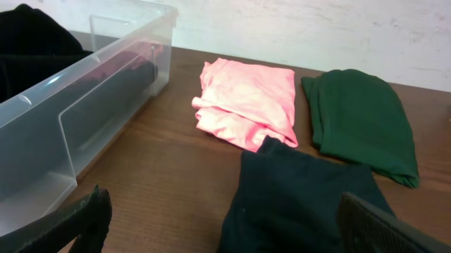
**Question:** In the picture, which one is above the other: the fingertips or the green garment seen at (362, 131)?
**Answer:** the green garment seen at (362, 131)

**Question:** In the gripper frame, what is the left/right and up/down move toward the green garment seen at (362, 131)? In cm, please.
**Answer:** 20.6 cm right, then 7.7 cm down

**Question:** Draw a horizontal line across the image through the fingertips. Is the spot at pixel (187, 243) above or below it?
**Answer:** below

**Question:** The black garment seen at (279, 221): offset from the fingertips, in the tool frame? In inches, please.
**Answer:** 2.1 in right, then 4.2 in down, then 3.6 in forward

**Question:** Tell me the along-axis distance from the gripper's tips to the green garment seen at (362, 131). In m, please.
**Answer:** 0.235 m

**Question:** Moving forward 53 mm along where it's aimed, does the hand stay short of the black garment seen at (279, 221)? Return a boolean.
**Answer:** true

